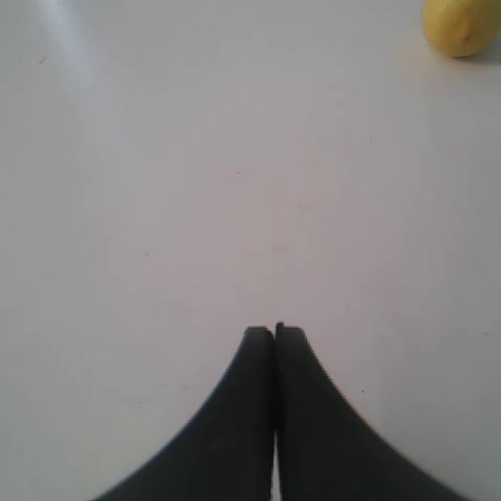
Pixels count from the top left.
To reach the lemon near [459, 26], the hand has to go right.
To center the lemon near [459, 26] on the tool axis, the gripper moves 12.5 centimeters to the right and 7.6 centimeters up.
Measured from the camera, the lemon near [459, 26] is 34.2 centimeters away.
